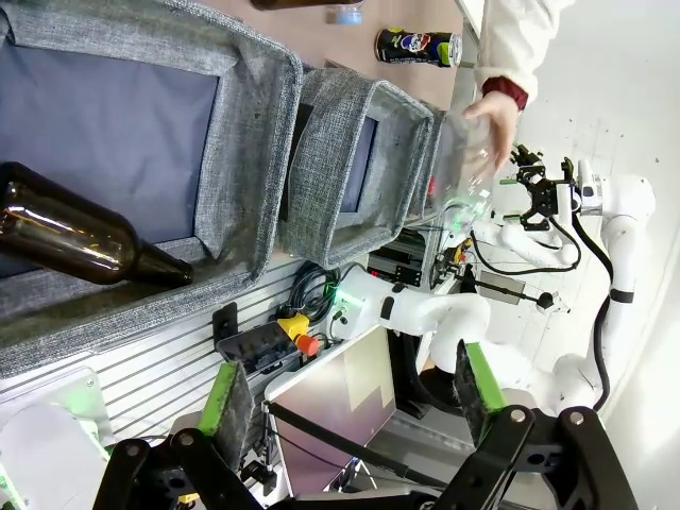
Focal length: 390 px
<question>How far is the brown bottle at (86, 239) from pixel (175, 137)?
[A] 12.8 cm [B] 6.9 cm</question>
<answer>[A]</answer>
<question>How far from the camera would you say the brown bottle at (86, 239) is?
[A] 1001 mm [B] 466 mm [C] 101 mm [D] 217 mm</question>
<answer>[D]</answer>
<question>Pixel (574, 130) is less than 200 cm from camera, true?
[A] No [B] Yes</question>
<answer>[A]</answer>
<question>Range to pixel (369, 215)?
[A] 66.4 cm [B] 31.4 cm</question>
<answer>[A]</answer>
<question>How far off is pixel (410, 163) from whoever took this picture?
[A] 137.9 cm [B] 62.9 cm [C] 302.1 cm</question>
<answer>[B]</answer>
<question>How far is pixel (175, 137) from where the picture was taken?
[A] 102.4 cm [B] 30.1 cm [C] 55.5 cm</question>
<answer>[B]</answer>
